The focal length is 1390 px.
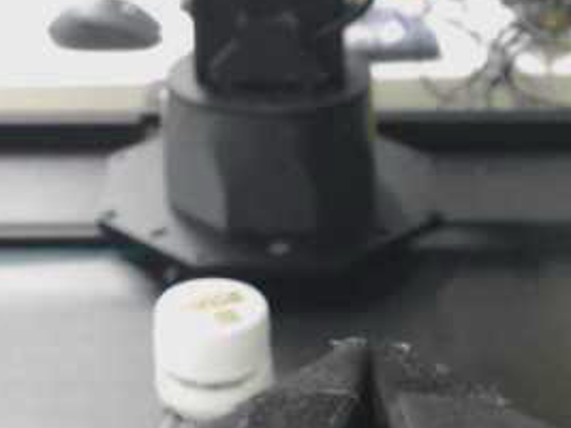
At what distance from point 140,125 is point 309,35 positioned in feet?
0.92

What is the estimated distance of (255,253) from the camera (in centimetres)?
79.4

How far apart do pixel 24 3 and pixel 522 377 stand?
87.0 cm

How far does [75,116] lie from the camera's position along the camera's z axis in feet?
3.35

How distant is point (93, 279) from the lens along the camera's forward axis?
818mm

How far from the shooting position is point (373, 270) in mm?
814

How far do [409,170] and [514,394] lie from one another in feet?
0.80

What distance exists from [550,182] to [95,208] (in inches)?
11.79

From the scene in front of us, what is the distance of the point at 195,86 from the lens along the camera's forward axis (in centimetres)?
79.6

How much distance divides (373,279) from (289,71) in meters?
0.13

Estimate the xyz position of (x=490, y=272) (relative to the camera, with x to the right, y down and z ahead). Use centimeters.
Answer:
(12.0, 3.4, 80.9)

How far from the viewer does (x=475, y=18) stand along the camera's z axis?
1.29 meters

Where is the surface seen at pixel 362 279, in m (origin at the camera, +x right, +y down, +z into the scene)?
(0.045, 0.038, 0.806)

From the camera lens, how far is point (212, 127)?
787mm

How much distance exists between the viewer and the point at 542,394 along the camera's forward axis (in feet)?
2.26

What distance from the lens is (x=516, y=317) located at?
75.8cm

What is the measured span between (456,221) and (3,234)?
0.922 feet

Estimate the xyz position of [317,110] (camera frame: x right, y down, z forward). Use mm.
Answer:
(18, -57, 773)

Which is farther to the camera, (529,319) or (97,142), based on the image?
(97,142)
